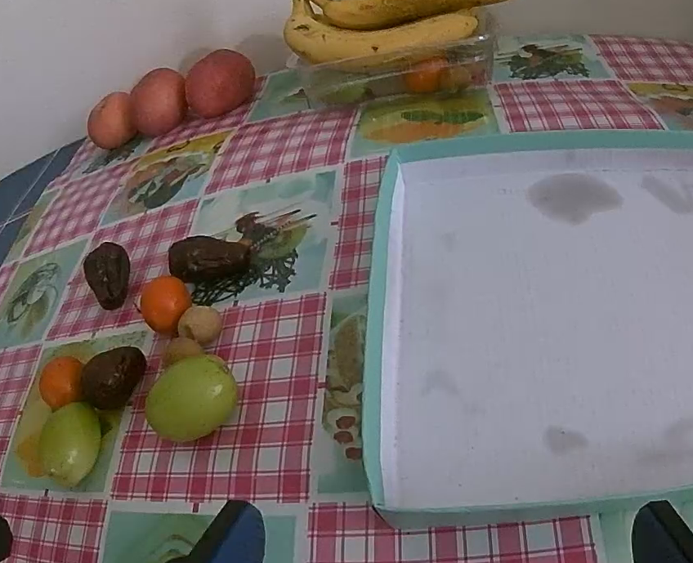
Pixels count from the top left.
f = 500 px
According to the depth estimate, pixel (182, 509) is 222mm from the camera.
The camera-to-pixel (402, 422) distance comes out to 219mm.
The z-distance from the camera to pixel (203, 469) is 234mm.
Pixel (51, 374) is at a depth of 279mm.
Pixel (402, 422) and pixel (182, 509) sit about 119mm from each other.
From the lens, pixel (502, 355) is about 227mm away.
